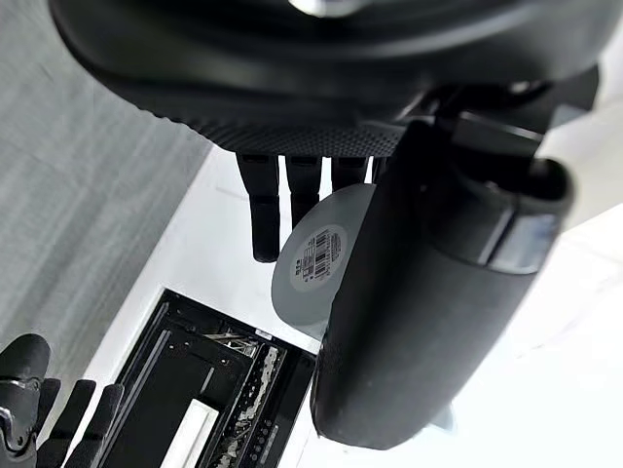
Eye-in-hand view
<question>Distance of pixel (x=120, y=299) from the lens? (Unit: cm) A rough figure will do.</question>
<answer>That's 100cm.</answer>
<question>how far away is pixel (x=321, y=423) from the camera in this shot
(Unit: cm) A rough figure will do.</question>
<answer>Its depth is about 6cm.</answer>
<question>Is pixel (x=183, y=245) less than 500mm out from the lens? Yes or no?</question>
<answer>No.</answer>
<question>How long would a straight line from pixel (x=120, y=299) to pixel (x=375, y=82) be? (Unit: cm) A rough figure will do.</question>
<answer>My estimate is 122cm.</answer>
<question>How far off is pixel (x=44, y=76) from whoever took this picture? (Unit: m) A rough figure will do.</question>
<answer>About 0.59m.</answer>
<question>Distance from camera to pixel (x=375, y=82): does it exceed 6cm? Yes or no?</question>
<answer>No.</answer>
